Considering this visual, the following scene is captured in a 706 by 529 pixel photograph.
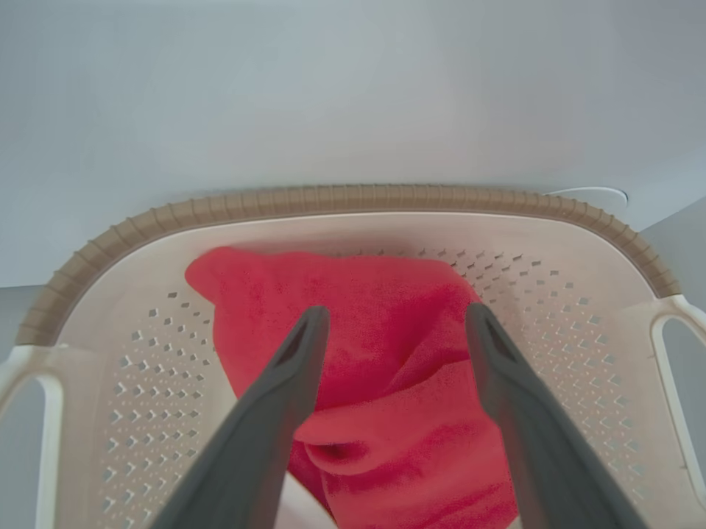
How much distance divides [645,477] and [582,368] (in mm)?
58

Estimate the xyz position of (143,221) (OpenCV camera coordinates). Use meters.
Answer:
(-0.097, -0.020, 0.177)

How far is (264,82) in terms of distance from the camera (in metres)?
0.107

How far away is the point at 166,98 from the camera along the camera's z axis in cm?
11.3

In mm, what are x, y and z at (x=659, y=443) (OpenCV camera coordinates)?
(144, 85, 152)

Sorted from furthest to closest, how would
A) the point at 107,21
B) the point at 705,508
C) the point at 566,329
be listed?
the point at 566,329 > the point at 705,508 > the point at 107,21

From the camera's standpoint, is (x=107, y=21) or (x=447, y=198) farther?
(x=447, y=198)

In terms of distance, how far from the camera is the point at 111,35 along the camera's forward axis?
9.4 cm

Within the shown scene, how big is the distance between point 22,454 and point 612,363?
390mm

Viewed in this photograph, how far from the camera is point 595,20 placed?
87mm

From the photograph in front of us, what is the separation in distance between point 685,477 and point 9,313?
17.43 inches

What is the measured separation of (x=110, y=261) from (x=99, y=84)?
9.9 cm

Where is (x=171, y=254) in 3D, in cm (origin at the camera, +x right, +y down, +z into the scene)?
(-8.8, -0.5, 18.4)

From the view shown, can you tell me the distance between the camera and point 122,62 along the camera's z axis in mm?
102

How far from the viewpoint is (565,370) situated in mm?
202

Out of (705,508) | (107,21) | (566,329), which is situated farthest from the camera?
(566,329)

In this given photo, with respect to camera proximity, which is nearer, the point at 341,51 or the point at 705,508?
the point at 341,51

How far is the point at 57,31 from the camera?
0.092 m

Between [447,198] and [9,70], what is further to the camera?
[447,198]

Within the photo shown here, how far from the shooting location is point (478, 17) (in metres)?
0.090

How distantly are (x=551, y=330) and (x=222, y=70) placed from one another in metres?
0.210

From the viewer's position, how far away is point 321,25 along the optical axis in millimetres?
93

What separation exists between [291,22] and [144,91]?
0.167 ft
